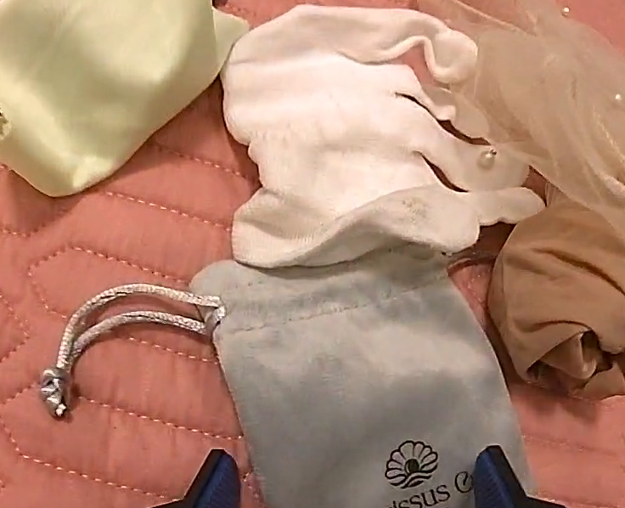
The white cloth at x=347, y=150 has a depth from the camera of 5.6 in.
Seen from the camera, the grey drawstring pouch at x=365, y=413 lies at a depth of 4.6 in.
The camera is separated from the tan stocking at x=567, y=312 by 5.2 in.
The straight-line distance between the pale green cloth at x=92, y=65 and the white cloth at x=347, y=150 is 2.8 in.
